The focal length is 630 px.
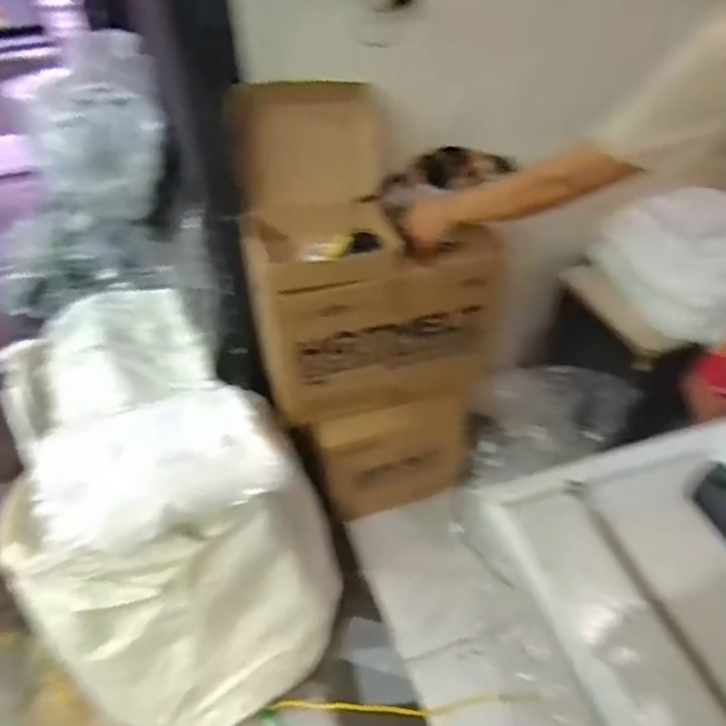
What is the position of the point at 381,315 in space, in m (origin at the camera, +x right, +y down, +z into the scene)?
(0.041, -0.105, 1.393)

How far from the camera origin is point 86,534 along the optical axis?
3.933ft

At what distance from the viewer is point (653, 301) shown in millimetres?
1593

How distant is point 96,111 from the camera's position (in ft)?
7.362

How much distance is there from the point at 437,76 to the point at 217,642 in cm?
127.5

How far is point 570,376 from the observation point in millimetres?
1764

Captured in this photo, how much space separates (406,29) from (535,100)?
0.293 m

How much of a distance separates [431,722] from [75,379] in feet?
4.052

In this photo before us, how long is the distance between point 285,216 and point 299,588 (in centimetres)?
85.8

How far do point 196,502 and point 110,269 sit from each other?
1048mm

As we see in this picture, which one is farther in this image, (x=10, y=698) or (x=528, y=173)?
(x=10, y=698)

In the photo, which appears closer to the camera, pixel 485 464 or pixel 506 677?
pixel 506 677

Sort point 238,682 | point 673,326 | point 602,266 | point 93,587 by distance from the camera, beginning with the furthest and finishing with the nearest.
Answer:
point 602,266 > point 673,326 > point 238,682 > point 93,587

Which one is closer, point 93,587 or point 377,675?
point 93,587

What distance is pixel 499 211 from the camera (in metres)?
1.130

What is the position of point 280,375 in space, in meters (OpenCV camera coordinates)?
(-0.201, 0.032, 1.530)

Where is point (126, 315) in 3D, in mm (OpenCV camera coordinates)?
(-659, -131, 1755)

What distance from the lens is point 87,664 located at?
1.252 metres

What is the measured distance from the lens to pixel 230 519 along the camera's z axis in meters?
1.326

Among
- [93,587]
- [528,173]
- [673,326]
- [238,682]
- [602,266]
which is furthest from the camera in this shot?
[602,266]

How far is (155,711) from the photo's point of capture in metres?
1.313

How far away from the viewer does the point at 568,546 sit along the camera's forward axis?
603mm

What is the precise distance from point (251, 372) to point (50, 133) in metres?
1.203
